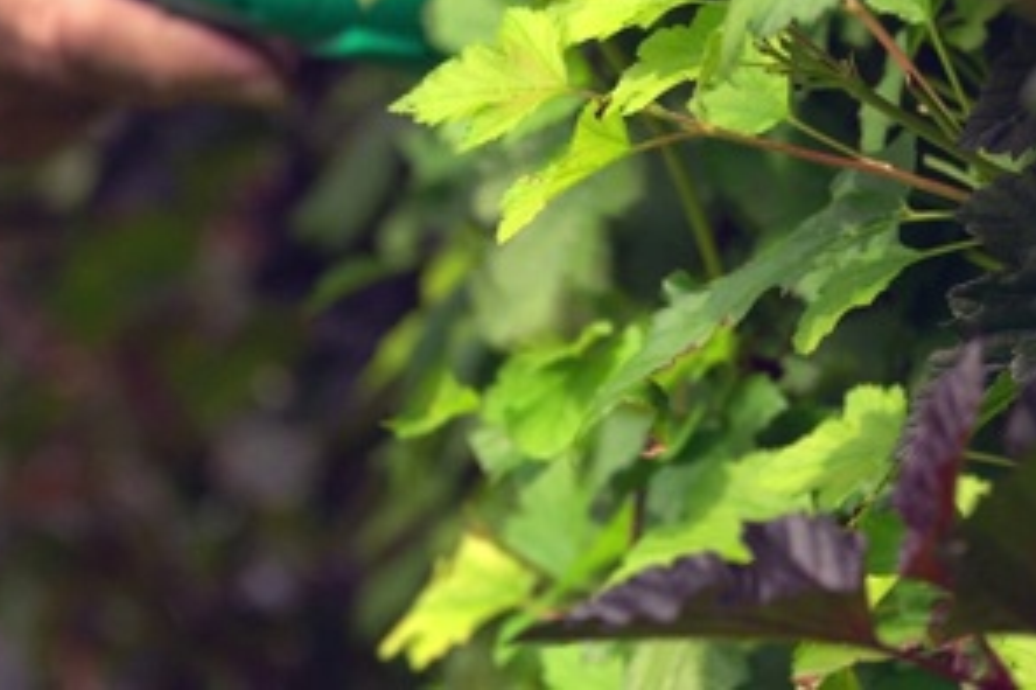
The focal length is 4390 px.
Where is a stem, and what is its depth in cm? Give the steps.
Pixel: (817, 155)
Endpoints: (649, 113), (967, 194)
Span in the image = sqrt((967 - 649)**2 + (194 - 113)**2) = 328 px
Actual span ~ 7.5 cm
Depth = focal length * actual span / span in the image = 4390 * 7.5 / 328 = 100.4 cm
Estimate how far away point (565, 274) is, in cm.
117.8
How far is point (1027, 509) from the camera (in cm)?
86.2
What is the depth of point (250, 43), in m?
1.31
